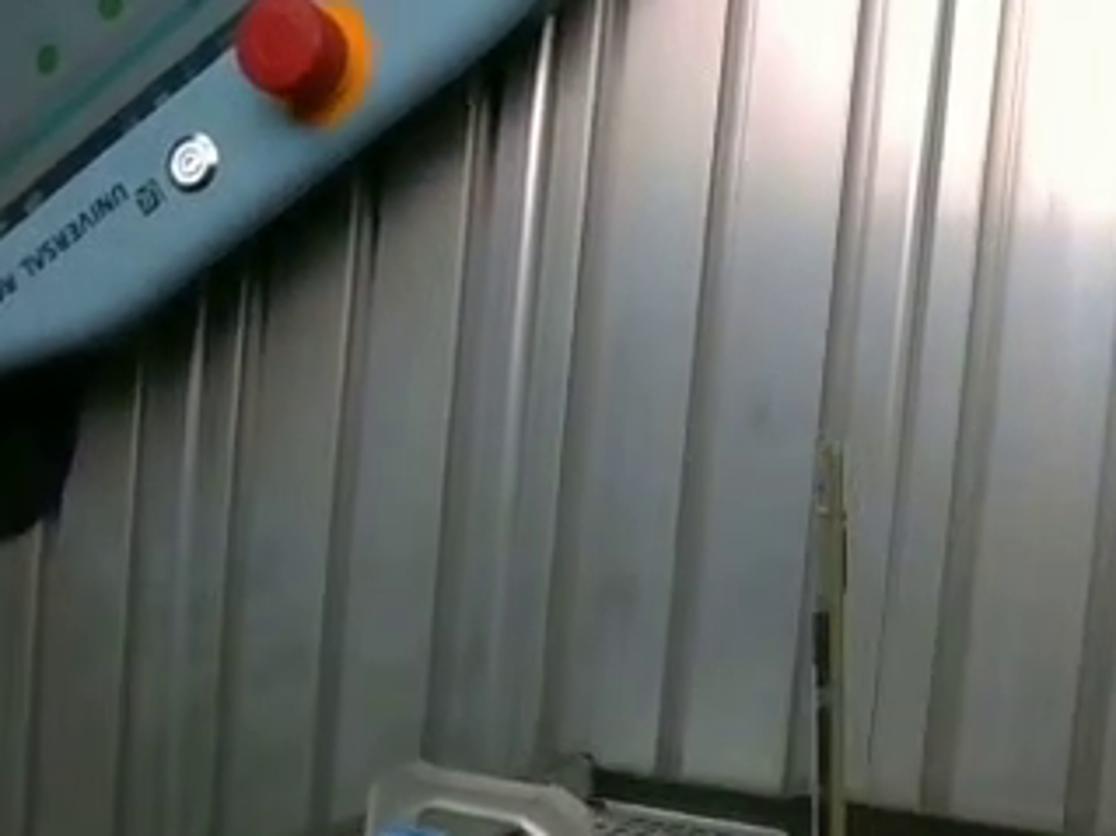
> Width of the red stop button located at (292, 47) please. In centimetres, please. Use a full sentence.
The width of the red stop button located at (292, 47) is 3.2 cm.
